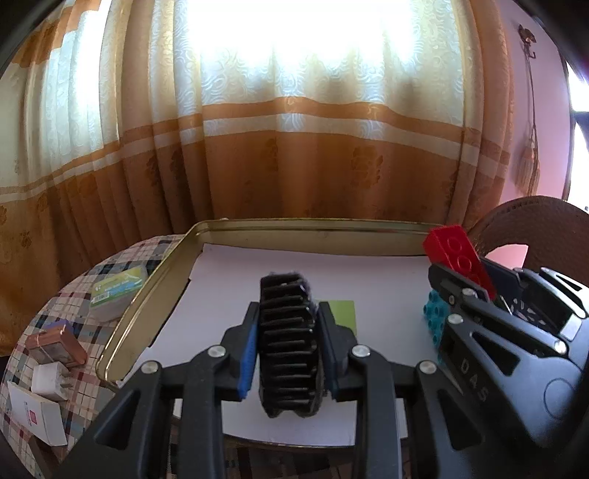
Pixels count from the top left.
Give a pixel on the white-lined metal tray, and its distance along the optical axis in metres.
(294, 227), 0.24 meters
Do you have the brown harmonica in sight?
no
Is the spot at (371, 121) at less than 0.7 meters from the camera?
yes
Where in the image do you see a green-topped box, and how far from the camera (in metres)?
(117, 288), 0.19 meters
